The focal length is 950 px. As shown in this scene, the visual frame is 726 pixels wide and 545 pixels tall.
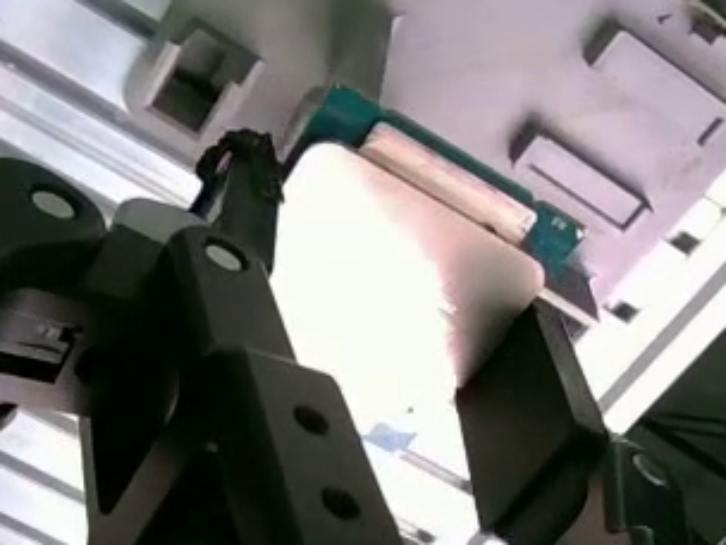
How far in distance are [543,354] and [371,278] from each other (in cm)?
2.9

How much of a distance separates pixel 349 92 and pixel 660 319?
12.40 inches

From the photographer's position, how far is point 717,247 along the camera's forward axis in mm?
406

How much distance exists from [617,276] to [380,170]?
0.287 m

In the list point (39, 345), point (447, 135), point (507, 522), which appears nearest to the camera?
point (39, 345)

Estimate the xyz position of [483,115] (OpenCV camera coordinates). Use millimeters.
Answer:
(47, -61, 378)

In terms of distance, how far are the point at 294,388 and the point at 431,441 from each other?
1.238ft

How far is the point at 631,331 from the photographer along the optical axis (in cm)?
42.6

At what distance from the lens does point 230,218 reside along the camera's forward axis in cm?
12.9

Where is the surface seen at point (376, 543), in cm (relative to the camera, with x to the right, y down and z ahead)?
(0.1, 2.2, 7.7)

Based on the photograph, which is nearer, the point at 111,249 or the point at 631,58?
the point at 111,249

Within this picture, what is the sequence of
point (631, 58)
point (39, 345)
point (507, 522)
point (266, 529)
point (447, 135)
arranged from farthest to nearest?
point (447, 135) > point (631, 58) > point (507, 522) > point (39, 345) > point (266, 529)

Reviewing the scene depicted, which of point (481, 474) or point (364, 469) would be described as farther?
point (481, 474)

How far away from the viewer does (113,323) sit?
107 mm

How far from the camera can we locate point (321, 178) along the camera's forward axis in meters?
0.141

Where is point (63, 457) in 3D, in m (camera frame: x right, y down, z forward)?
(-0.154, 0.095, 0.474)

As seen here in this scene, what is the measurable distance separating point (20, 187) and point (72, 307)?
15 millimetres

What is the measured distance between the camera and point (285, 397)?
0.289 feet

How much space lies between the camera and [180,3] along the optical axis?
366 mm

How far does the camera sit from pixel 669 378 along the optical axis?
43.6 cm

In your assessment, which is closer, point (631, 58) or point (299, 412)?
point (299, 412)

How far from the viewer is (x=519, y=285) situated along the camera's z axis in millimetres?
151
